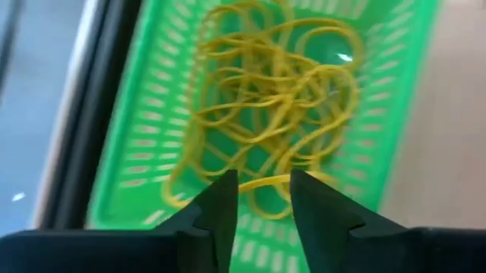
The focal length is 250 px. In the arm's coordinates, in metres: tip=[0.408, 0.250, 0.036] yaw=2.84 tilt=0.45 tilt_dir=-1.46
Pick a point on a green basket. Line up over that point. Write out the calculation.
Green basket: pixel (392, 23)
Going straight down, the gripper lands at: (274, 174)
Gap right in the image ≈ 0.058 m
Gap up in the image ≈ 0.073 m
Image right, in the arm's axes = (cos(yaw), sin(yaw)) = (cos(2.84), sin(2.84)) = (-0.955, 0.297)
Image up, in the arm's axes = (-sin(yaw), cos(yaw)) = (-0.297, -0.955)
Move = gap right × image right + gap up × image up = 0.058 × (-0.955, 0.297) + 0.073 × (-0.297, -0.955) = (-0.077, -0.052) m
Goal = tip + move = (0.408, 0.250) + (-0.077, -0.052) = (0.331, 0.198) m
Length of the move = √((-0.077)² + (-0.052)²) = 0.093 m
Lined up before moving (within 0.02 m)? 0.093 ≥ 0.02, so no
